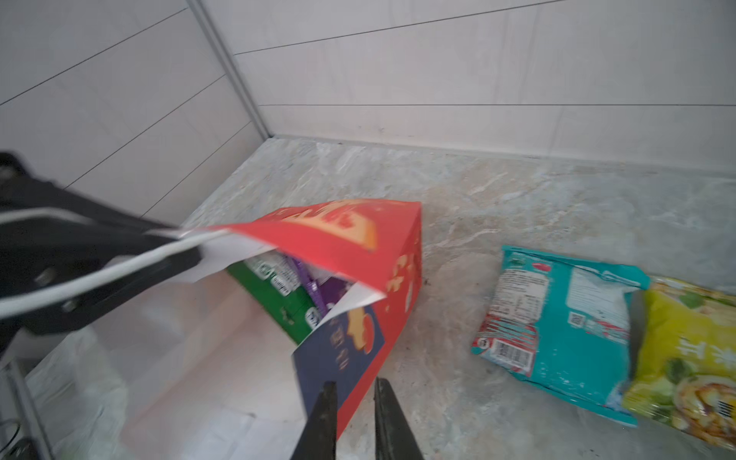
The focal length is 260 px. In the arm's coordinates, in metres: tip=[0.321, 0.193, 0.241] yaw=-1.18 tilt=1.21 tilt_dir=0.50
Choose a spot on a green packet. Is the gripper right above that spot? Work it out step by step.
Green packet: pixel (278, 306)
Going straight down, the gripper lands at: (418, 455)
Error right in the image ≈ -0.105 m
Error up in the image ≈ 0.096 m
Image right, in the arm's axes = (cos(yaw), sin(yaw)) = (cos(-1.18), sin(-1.18)) = (0.381, -0.925)
Image up, in the arm's axes = (-sin(yaw), cos(yaw)) = (0.925, 0.381)
Move = error right × image right + error up × image up = -0.105 × (0.381, -0.925) + 0.096 × (0.925, 0.381) = (0.049, 0.134) m
Goal = tip + move = (0.321, 0.193) + (0.049, 0.134) = (0.370, 0.327) m
Length of the move = √(0.049² + 0.134²) = 0.143 m
Lined up (within 0.02 m)? 0.143 ≥ 0.02, so no
